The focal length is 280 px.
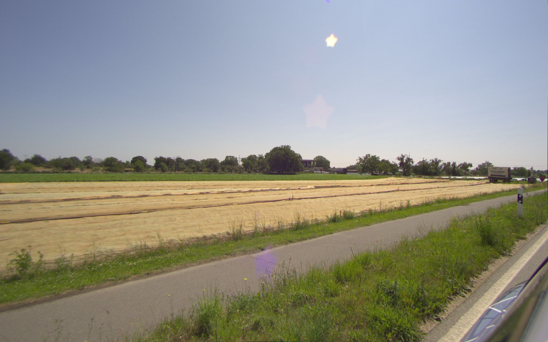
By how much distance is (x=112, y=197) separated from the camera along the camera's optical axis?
81.6 ft

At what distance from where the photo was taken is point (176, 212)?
15498 mm

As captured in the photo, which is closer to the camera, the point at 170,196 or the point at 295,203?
the point at 295,203

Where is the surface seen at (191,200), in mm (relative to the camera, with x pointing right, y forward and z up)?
(-6033, 21598, -2398)

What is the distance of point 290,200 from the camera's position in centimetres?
2230

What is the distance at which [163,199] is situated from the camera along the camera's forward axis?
22.1 meters

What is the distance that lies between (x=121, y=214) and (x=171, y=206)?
3.20 metres

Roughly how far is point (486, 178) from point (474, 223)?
70.1 metres

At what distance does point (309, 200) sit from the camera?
21974mm

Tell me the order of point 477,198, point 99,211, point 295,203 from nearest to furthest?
point 99,211 < point 295,203 < point 477,198

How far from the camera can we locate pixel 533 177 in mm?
50858

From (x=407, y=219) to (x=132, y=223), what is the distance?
38.2 ft

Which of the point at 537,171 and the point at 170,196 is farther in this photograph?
the point at 537,171

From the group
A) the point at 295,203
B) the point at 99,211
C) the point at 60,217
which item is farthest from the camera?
the point at 295,203

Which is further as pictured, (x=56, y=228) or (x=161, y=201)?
(x=161, y=201)

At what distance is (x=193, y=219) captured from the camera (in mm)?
13500

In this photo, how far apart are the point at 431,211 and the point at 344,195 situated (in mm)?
12335

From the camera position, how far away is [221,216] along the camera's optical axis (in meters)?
14.6

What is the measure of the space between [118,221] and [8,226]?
13.7 feet

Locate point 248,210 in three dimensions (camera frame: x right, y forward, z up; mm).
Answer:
(-1234, 16171, -2340)

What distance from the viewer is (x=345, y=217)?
1210 centimetres

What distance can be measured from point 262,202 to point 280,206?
2.83 metres

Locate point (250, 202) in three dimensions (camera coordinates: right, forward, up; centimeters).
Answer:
(-148, 2060, -246)
